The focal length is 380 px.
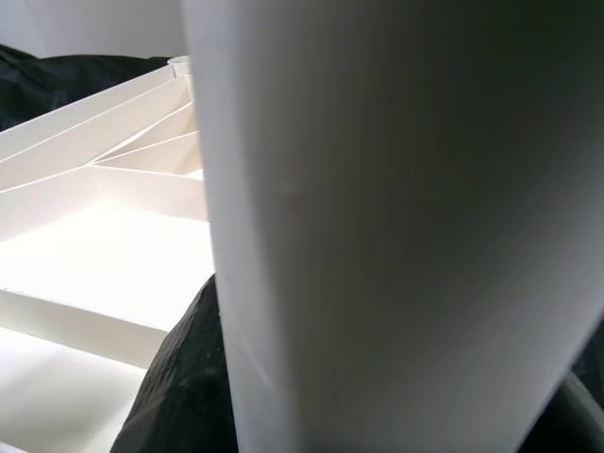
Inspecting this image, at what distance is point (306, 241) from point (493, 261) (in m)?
0.027

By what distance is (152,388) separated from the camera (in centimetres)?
6.1

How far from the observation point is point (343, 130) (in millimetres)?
50

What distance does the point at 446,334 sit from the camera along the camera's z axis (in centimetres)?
5.8

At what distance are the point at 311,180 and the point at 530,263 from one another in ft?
0.112

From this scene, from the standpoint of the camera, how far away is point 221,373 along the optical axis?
6.4 cm

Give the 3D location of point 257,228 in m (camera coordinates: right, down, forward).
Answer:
(-0.007, 0.001, 0.060)

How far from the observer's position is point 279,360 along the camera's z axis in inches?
2.51

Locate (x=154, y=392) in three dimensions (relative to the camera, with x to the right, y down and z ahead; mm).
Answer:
(-24, 27, 60)

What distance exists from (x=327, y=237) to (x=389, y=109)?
0.019 metres

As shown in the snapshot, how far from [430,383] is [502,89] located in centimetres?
4.5

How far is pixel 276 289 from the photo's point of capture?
2.40 inches

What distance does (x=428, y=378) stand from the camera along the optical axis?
61 millimetres

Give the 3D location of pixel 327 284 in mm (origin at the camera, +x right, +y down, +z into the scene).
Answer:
(4, 9, 58)

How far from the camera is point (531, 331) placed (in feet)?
0.197

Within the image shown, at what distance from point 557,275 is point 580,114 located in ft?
0.077

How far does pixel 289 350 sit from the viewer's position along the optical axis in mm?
63
